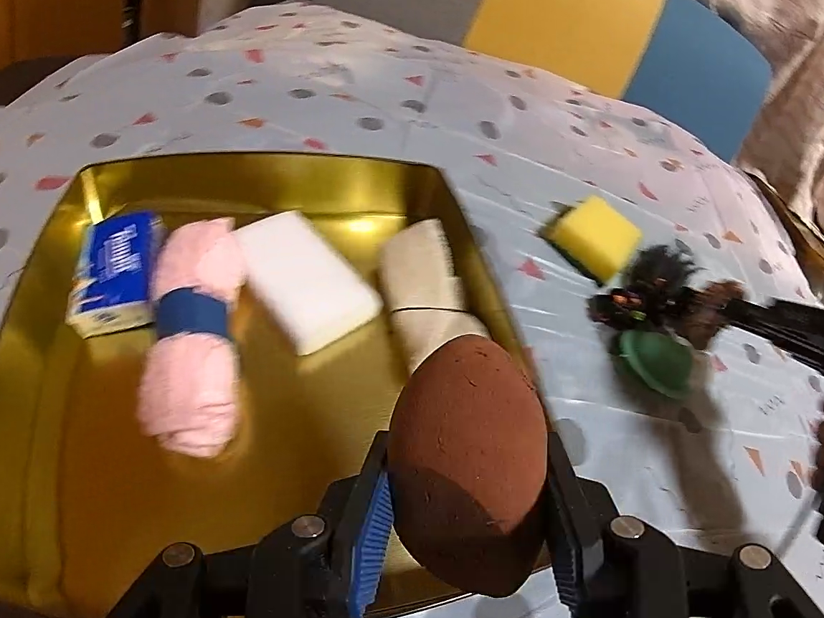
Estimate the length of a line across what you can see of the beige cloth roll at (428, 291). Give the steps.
Real size ≈ 4.9 cm
Endpoints: (388, 309), (460, 278)
Apparent size = √((460 − 388)² + (309 − 278)²) = 78 px
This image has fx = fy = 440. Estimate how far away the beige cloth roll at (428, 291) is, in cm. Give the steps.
Distance = focal length × real size / apparent size = 440 × 4.9 / 78 = 27.6 cm
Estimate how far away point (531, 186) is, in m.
0.463
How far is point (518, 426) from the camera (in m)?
0.098
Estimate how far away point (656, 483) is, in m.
0.270
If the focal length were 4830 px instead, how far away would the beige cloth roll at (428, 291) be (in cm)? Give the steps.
Distance = focal length × real size / apparent size = 4830 × 4.9 / 78 = 303.4 cm
